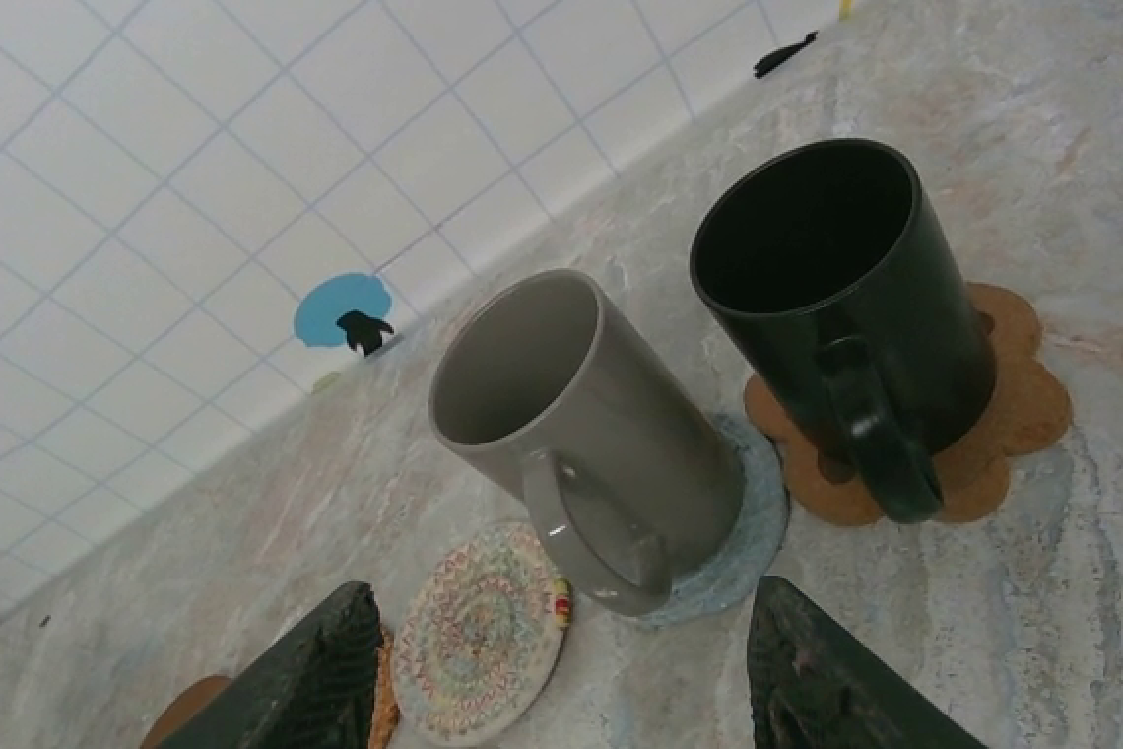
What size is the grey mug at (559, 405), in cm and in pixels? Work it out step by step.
Actual size: about 13.5 cm
Opposite edges: (475, 316), (704, 561)
Size in pixels = sqrt((704 - 475)^2 + (561 - 316)^2) = 335 px
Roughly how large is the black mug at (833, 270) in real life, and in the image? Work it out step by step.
Actual size: about 12.3 cm
Opposite edges: (759, 167), (957, 440)
Size in pixels = sqrt((957 - 759)^2 + (440 - 167)^2) = 337 px
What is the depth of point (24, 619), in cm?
72.4
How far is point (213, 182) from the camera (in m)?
0.555
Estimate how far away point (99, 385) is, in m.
0.650
